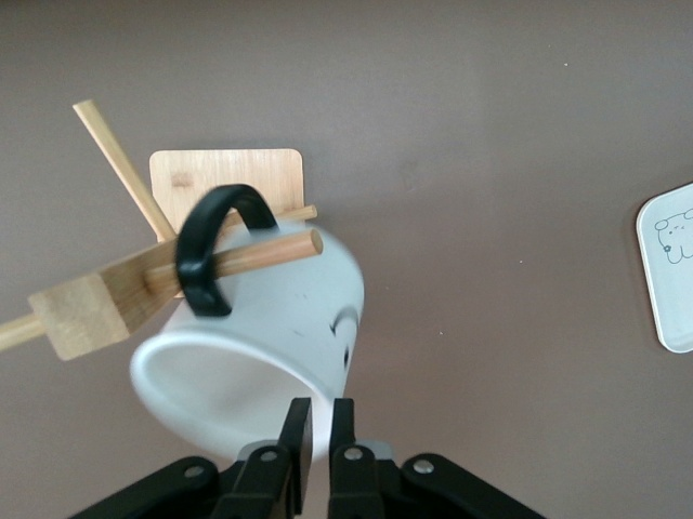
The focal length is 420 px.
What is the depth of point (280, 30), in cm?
43.7
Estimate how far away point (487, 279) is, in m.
0.514
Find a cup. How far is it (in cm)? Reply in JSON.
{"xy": [222, 372], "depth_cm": 21.0}
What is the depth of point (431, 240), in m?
0.497
